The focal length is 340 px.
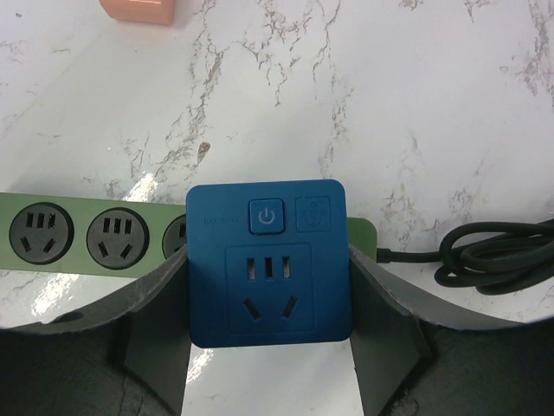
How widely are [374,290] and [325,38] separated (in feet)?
0.683

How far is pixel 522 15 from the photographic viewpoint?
0.254 meters

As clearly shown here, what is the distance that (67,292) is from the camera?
22.4cm

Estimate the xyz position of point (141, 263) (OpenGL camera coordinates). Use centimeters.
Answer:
(-7.9, -3.2, -19.9)

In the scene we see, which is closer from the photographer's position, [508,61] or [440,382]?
[440,382]

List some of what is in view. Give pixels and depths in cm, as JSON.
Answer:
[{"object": "green power strip", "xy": [87, 234], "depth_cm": 19.9}, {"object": "blue plug adapter", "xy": [269, 225], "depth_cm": 12.1}]

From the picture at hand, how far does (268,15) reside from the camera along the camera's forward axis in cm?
24.7

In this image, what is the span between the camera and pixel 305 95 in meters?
0.242

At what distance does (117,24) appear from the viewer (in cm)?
24.1

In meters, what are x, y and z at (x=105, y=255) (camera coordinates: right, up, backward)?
(-0.101, -0.027, -0.199)

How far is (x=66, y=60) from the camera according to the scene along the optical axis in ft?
0.780

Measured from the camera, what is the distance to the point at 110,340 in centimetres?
7.0

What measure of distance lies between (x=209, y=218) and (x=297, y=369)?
0.151m

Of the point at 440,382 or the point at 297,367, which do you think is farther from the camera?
the point at 297,367

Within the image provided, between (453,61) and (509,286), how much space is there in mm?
163

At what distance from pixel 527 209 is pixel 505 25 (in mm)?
139

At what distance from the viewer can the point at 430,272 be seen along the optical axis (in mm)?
235

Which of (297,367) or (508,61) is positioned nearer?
(297,367)
